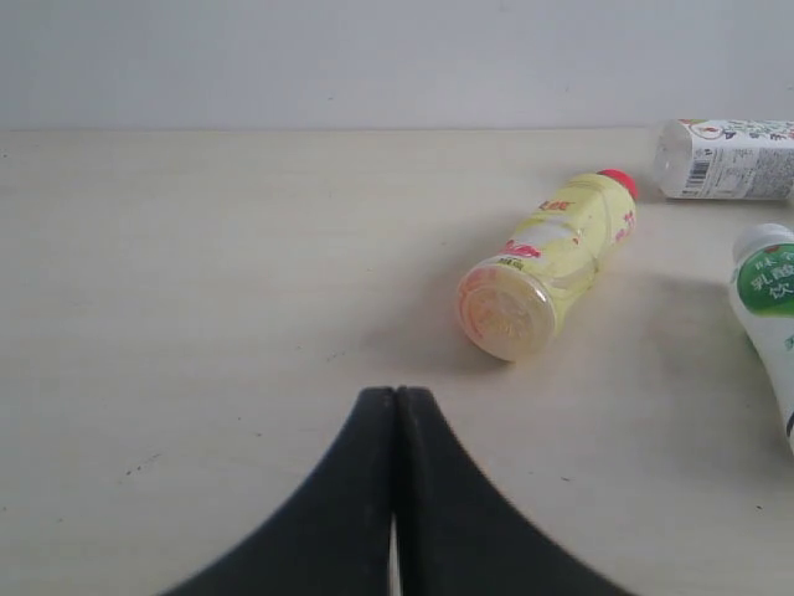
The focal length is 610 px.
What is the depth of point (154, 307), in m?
0.410
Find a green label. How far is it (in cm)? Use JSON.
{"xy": [764, 282], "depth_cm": 34.5}
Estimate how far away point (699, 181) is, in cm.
52.9
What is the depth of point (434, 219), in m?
0.513
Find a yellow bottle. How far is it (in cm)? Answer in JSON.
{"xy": [516, 297], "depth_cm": 32.5}
